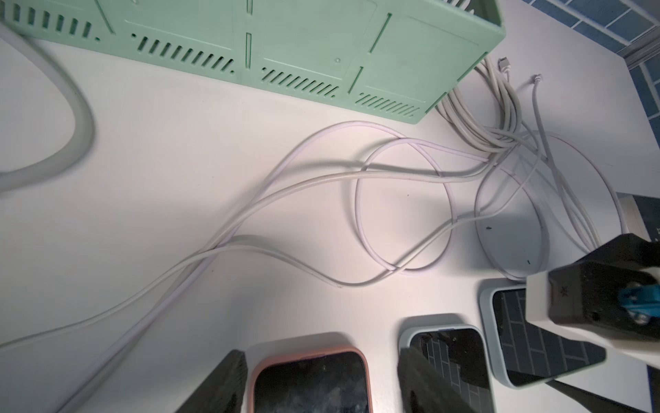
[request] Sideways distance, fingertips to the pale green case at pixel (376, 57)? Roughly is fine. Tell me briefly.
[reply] Roughly 4 cm right for the pale green case.
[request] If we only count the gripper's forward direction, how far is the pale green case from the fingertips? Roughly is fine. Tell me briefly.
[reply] Still 13 cm.
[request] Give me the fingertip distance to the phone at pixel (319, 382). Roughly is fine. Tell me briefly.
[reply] About 6 cm.
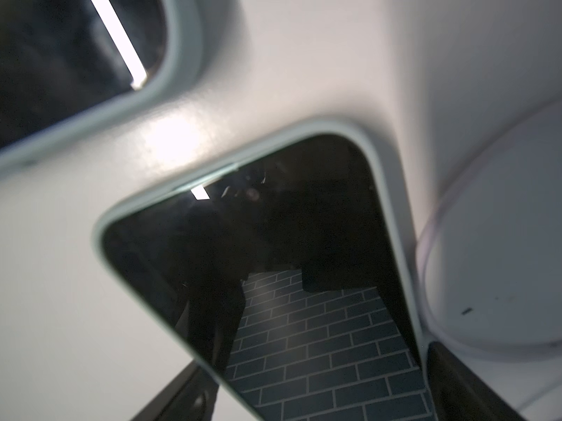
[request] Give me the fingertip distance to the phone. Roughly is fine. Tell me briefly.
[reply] About 3 cm.
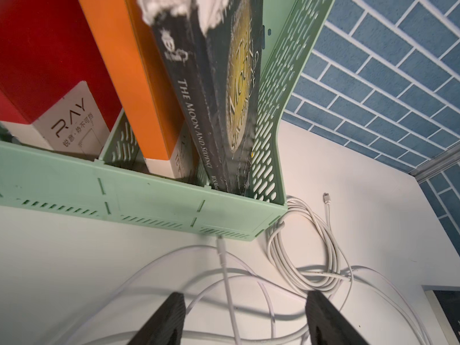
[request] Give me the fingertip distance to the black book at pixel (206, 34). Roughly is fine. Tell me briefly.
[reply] About 11 cm.
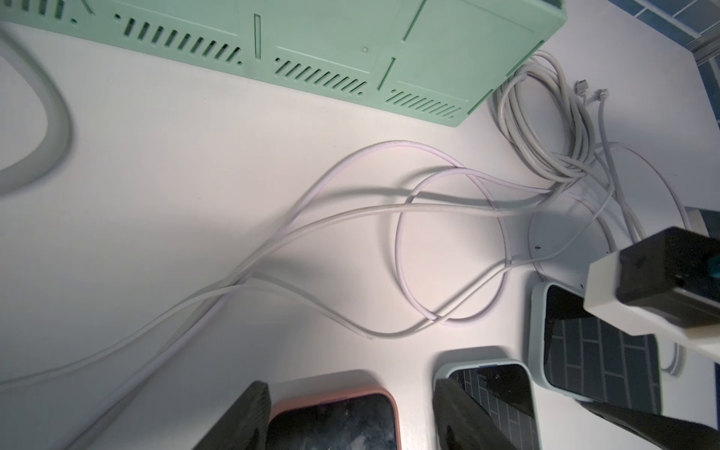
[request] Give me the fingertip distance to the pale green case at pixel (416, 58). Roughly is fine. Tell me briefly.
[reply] About 17 cm.
